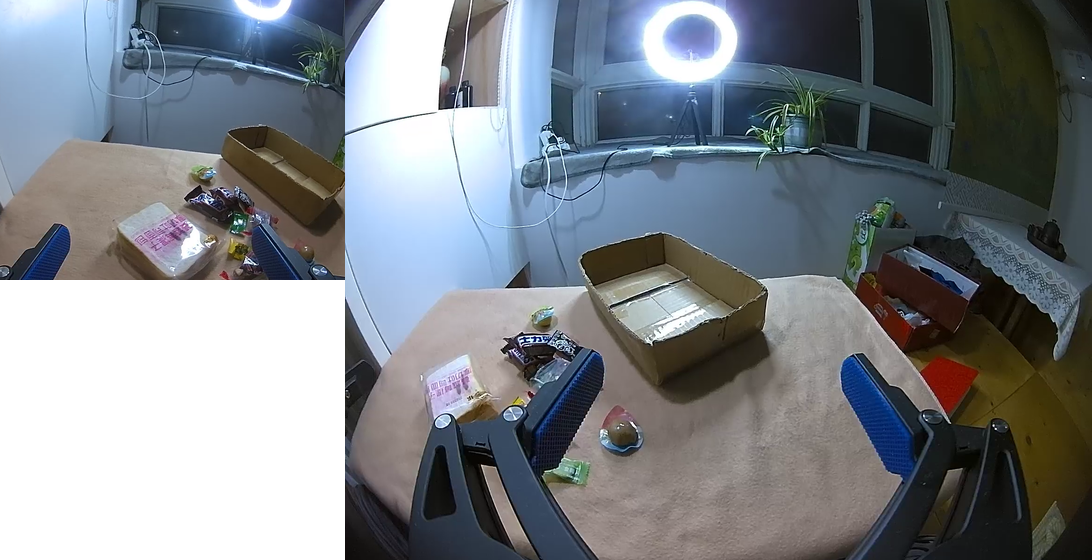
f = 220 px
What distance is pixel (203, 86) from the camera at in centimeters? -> around 81.7 centimeters
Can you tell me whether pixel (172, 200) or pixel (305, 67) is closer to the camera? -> pixel (172, 200)
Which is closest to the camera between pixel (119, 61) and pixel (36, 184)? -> pixel (36, 184)
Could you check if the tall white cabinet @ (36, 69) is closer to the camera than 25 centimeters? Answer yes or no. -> no
